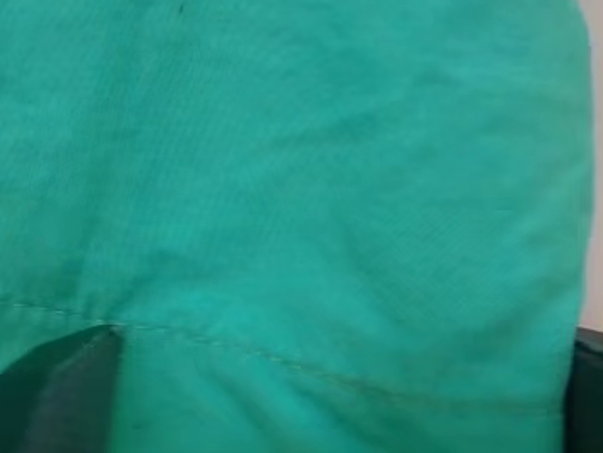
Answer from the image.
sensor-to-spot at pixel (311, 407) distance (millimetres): 89
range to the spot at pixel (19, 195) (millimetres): 92
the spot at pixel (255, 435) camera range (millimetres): 89
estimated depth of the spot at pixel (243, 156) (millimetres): 96
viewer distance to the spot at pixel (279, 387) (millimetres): 90
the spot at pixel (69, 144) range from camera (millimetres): 94
